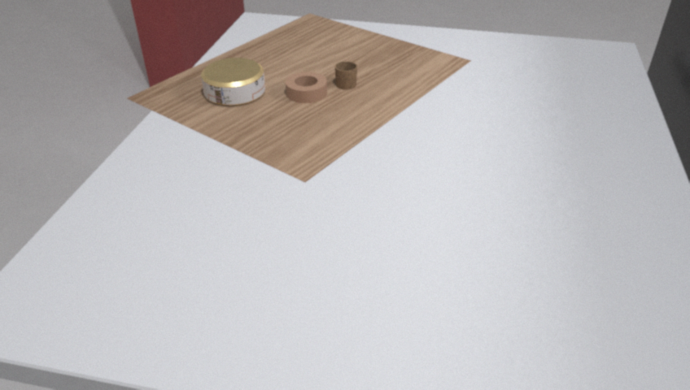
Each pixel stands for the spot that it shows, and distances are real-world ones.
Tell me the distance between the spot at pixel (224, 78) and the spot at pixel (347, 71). ~17 cm
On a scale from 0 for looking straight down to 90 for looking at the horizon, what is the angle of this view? ~52 deg
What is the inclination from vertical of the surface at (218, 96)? ~0 deg
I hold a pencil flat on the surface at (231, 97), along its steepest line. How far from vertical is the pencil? ~0 deg
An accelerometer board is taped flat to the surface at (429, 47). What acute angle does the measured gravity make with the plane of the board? ~89 deg
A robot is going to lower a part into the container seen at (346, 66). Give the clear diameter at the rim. ~3 cm
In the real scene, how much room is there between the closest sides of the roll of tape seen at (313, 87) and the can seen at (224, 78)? ~3 cm
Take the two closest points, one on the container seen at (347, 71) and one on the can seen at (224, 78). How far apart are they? ~10 cm
